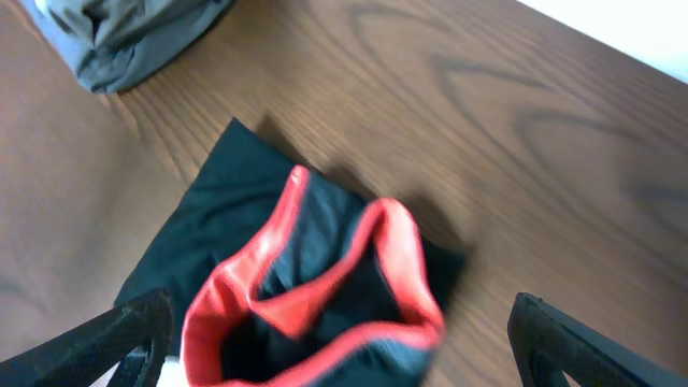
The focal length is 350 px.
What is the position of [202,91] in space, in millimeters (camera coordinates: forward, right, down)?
(376, -149, -108)

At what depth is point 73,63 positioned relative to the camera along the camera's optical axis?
36.8cm

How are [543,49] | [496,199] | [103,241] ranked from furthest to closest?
[103,241] > [543,49] > [496,199]

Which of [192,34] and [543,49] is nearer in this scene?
[543,49]

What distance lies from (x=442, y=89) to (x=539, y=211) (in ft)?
0.46

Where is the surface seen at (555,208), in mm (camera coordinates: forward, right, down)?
(287, 178, 13)

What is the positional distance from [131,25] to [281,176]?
0.711 feet

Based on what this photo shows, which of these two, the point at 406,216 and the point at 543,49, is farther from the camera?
the point at 543,49

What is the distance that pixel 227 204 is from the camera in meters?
0.30

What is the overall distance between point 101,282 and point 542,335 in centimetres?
38.7

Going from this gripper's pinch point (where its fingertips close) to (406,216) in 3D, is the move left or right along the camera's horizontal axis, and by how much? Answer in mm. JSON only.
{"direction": "right", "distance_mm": 48}

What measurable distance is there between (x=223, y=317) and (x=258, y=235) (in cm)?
7.3

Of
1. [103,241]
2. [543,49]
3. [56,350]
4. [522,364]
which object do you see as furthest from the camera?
[103,241]

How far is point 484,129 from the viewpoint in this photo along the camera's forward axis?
1.029 ft

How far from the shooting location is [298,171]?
271mm

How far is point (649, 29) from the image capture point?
11.04 inches

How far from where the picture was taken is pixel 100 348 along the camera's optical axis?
6.6 centimetres

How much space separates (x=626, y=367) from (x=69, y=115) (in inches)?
20.06

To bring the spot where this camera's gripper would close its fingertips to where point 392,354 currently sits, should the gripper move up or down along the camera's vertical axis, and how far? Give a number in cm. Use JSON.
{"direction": "down", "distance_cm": 8.6}

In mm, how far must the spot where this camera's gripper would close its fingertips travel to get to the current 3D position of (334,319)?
192

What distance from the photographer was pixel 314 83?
35.5cm

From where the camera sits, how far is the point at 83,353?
63mm

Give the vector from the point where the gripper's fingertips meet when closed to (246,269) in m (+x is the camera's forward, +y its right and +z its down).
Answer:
(0.153, -0.067, 0.020)

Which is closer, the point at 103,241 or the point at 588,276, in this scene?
the point at 588,276

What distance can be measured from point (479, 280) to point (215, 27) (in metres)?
0.38

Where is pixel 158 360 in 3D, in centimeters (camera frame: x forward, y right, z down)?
(8.6, -4.5, 4.2)

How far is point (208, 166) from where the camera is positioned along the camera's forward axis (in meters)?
0.31
